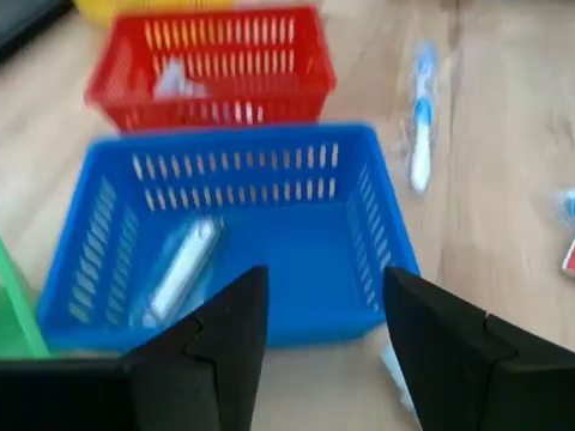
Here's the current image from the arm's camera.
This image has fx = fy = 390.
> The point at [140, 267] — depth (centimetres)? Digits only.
21.9
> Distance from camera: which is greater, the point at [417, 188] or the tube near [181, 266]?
point at [417, 188]
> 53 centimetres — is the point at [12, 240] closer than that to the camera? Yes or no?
yes
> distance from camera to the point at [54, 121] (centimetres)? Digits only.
30.3
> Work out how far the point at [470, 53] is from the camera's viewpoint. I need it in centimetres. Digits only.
36.0
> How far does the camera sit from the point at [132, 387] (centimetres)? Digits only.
3.6
